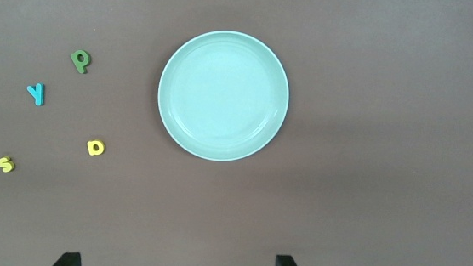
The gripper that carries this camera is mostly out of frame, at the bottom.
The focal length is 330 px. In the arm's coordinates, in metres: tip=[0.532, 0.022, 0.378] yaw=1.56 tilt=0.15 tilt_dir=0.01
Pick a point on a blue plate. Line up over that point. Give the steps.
Blue plate: pixel (224, 94)
Spot straight below the gripper: (192, 119)
Gap right in the image ≈ 0.050 m
Gap up in the image ≈ 0.039 m
Image right, in the arm's axes = (cos(yaw), sin(yaw)) = (cos(1.56), sin(1.56)) = (0.011, 1.000)
Image up, in the arm's axes = (-sin(yaw), cos(yaw)) = (-1.000, 0.011)
Move = gap right × image right + gap up × image up = 0.050 × (0.011, 1.000) + 0.039 × (-1.000, 0.011) = (-0.038, 0.050) m
Goal = tip + move = (0.532, 0.022) + (-0.038, 0.050) = (0.494, 0.072) m
Length of the move = √((-0.038)² + 0.050²) = 0.063 m
Lined up to begin with (within 0.02 m)? 0.063 ≥ 0.02, so no
